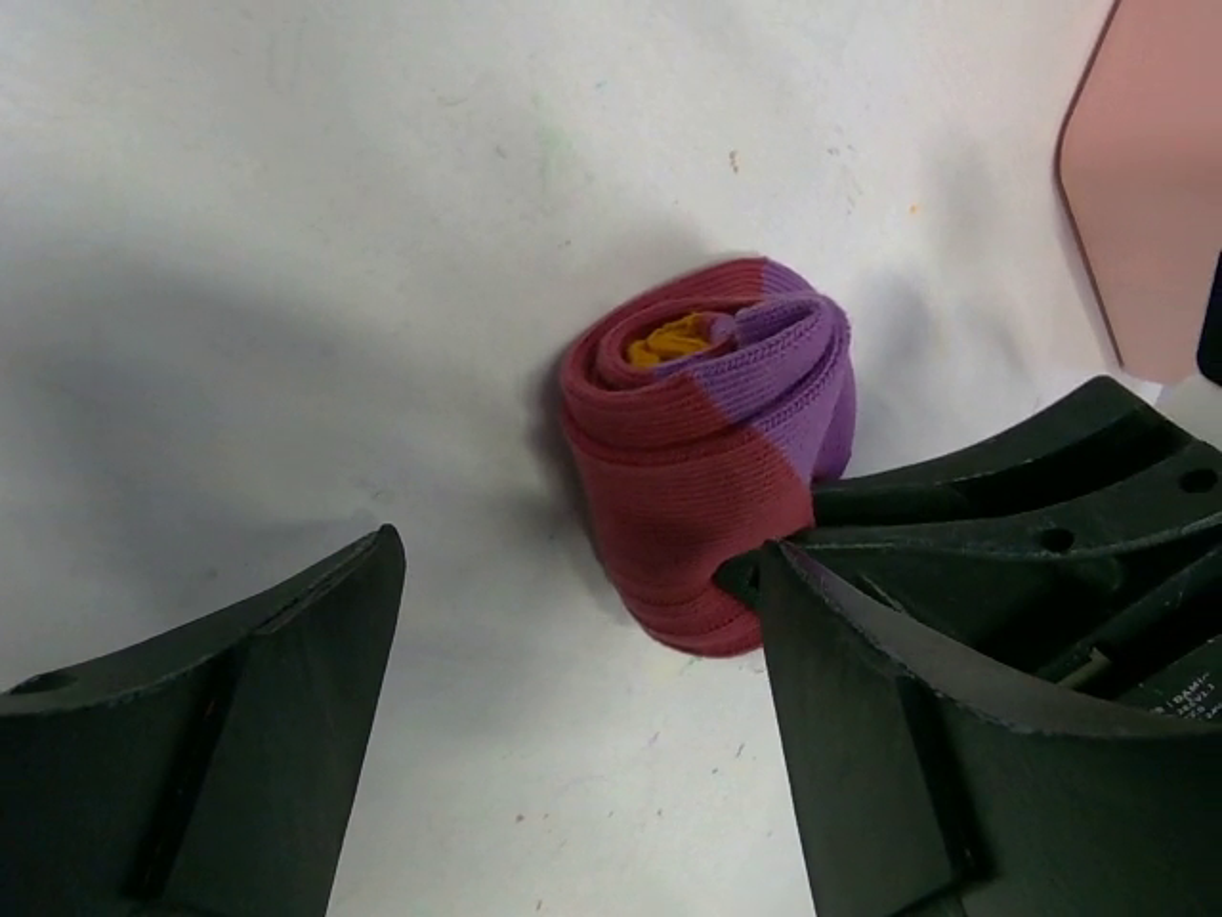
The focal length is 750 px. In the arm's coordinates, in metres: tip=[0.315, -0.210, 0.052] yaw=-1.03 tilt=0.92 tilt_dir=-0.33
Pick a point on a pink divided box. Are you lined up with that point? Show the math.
Pink divided box: pixel (1138, 157)
Where the gripper would land if lowered straight down: (462, 495)
Gap right in the picture ≈ 0.319 m
Gap up in the picture ≈ 0.085 m
Picture right, in the arm's axes = (cos(yaw), sin(yaw)) = (cos(-1.03), sin(-1.03)) = (0.515, -0.857)
Picture up, in the arm's axes = (-sin(yaw), cos(yaw)) = (0.857, 0.515)
Move = gap right * picture right + gap up * picture up = 0.319 * (0.515, -0.857) + 0.085 * (0.857, 0.515) = (0.237, -0.230) m
New position = tip + move = (0.315, -0.210) + (0.237, -0.230) = (0.552, -0.440) m
Length of the move = sqrt(0.237^2 + (-0.230)^2) = 0.330 m
Lined up (within 0.02 m)? 0.330 >= 0.02, so no
